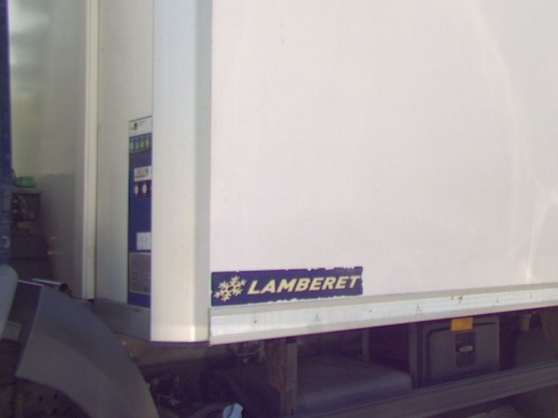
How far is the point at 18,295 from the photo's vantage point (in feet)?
8.37

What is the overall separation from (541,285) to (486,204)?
1.47 ft

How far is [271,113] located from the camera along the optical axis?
2.17 metres

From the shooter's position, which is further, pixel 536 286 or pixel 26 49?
pixel 536 286

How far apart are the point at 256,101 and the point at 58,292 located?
104 cm

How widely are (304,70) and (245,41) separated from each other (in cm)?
25

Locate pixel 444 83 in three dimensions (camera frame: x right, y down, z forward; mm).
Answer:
(627, -456, 2658)

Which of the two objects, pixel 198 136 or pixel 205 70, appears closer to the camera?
pixel 205 70

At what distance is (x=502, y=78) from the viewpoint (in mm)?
2883

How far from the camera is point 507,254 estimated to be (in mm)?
2867

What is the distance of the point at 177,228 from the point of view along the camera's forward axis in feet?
7.12

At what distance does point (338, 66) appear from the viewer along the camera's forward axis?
2379 mm

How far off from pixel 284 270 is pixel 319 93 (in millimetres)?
575

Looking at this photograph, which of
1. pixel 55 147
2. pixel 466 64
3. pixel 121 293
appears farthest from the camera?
pixel 466 64

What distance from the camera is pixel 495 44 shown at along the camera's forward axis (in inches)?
112

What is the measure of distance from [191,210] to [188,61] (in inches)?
16.5

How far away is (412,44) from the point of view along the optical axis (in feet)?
8.44

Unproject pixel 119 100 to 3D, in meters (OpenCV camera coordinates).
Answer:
(-0.53, -0.35, 2.50)

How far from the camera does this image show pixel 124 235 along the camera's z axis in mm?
2477

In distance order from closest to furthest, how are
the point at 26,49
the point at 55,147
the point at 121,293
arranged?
the point at 55,147
the point at 26,49
the point at 121,293

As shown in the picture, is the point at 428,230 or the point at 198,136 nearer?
the point at 198,136

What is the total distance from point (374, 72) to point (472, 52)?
53 centimetres

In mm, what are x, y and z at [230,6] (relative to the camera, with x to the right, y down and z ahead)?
(-134, -560, 2099)
